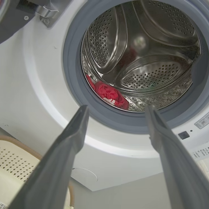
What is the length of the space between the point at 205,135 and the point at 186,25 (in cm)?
44.7

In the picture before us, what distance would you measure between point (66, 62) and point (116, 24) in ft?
1.31

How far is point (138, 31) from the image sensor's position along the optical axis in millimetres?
594

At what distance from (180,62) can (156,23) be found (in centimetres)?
21.7

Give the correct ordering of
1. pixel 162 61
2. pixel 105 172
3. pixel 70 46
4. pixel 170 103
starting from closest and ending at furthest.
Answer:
pixel 70 46, pixel 170 103, pixel 105 172, pixel 162 61

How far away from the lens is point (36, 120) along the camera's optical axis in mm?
436

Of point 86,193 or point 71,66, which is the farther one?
point 86,193

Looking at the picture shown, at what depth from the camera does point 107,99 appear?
0.48 metres

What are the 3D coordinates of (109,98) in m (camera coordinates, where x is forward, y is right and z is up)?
(0.486, 0.016, 0.020)

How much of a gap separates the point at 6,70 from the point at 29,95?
0.247ft

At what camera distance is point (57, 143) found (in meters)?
0.08

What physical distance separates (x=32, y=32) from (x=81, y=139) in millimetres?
310

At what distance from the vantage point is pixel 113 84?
77.4 centimetres

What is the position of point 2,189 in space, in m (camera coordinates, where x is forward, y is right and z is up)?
(0.443, -0.297, -0.250)

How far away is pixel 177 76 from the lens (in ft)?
2.24

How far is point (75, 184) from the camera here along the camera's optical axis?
0.60m

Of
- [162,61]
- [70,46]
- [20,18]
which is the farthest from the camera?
[162,61]

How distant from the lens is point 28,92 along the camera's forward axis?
0.38m

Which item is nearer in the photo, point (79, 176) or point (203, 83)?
point (203, 83)

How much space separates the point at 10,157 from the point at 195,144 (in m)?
0.51

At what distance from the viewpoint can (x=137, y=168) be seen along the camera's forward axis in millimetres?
455

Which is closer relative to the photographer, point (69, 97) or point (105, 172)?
point (69, 97)

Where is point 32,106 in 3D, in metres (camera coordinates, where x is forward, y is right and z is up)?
(0.406, -0.192, -0.005)
